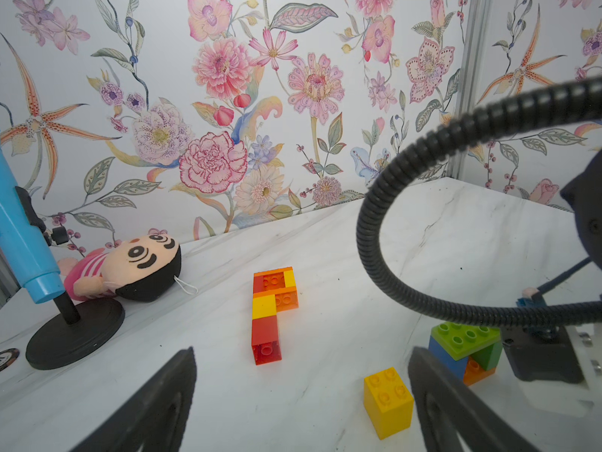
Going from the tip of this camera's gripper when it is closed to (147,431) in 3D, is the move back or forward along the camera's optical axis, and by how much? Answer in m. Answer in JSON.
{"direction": "back", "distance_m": 0.026}

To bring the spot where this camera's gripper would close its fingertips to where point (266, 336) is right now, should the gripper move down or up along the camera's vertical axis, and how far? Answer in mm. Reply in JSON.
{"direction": "down", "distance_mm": 74}

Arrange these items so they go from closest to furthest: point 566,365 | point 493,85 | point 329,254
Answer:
1. point 566,365
2. point 329,254
3. point 493,85

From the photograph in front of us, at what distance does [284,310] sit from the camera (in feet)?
1.247

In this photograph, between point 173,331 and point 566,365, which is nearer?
point 566,365

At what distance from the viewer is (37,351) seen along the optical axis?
33.8 cm

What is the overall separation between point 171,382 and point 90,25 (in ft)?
1.986

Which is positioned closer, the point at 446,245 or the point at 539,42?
the point at 446,245

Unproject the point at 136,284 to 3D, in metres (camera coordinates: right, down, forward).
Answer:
(-0.246, 0.082, 0.383)

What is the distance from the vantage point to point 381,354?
11.96 inches

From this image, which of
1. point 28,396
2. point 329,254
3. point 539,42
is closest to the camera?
point 28,396

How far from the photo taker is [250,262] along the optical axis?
502 millimetres

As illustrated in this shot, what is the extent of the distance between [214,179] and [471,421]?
61.3 centimetres

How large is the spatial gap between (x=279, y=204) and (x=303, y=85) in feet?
0.927

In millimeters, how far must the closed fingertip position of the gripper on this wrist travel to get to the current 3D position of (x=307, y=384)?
218

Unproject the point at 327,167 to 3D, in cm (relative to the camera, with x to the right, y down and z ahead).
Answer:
(7.5, -15.2, 70.4)

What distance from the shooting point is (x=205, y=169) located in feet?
1.935

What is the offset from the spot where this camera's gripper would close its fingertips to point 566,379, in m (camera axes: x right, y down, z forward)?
(0.138, 0.026, 0.036)

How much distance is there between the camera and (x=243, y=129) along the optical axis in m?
0.588

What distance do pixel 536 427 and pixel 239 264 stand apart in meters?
0.440

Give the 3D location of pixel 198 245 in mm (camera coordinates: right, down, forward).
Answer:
(-234, 42, 580)

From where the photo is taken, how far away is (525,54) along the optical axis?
617mm

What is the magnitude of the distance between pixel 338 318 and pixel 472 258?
26.9cm

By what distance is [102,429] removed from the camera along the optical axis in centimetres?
6.2

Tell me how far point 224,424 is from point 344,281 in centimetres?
24.7

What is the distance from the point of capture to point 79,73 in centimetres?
45.3
